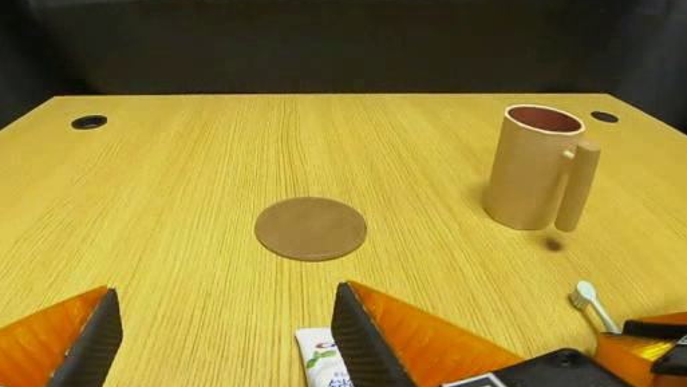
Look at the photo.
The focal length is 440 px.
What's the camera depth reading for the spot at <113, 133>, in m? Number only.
0.458
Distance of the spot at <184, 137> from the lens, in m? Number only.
0.468
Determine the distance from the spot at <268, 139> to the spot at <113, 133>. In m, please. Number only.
0.193
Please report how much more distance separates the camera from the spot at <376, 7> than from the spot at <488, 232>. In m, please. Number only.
0.239
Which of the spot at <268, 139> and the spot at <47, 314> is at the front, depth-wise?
spot at <47, 314>
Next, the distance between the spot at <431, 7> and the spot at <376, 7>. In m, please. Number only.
0.089
